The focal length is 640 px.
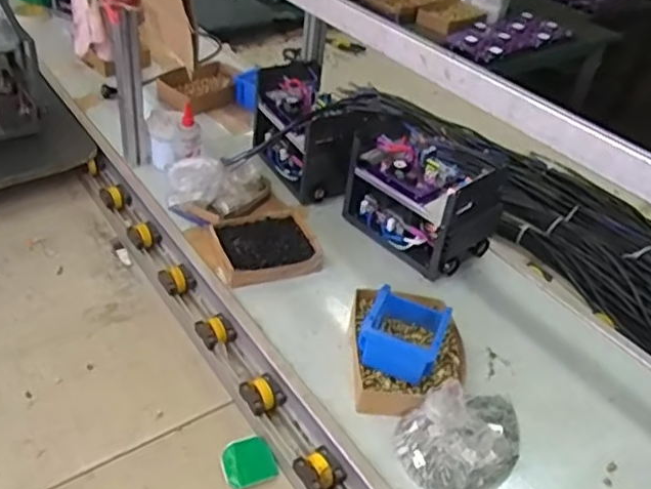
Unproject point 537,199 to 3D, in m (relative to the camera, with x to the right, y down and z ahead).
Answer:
(0.495, -0.107, 1.544)

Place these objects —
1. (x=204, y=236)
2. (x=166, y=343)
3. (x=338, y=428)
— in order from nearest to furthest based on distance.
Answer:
(x=338, y=428)
(x=166, y=343)
(x=204, y=236)

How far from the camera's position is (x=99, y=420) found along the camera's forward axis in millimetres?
947

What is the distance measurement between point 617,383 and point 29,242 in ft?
3.521

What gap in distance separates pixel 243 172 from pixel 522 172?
766mm

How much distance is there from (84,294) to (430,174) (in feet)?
2.196

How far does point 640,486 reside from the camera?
2.948 ft

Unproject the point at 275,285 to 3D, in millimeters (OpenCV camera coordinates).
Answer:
(-87, 71, 1106)

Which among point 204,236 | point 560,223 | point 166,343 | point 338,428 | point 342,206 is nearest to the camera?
point 338,428

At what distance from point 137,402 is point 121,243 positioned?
0.372m

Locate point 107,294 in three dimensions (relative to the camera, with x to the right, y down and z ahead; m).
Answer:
(-0.399, 0.092, 1.147)

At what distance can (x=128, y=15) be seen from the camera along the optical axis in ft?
3.605

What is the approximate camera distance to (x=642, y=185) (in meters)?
0.429

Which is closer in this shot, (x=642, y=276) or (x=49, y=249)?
(x=49, y=249)

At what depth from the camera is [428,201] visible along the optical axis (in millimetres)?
1139

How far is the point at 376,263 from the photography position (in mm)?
1170

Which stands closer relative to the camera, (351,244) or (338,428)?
(338,428)

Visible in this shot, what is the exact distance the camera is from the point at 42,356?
101.5 cm

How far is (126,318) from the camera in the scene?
43.84 inches

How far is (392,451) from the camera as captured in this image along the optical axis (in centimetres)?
87.9

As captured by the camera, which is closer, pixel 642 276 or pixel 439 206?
pixel 439 206

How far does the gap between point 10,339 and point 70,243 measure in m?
0.250

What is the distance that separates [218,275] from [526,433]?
54.6cm
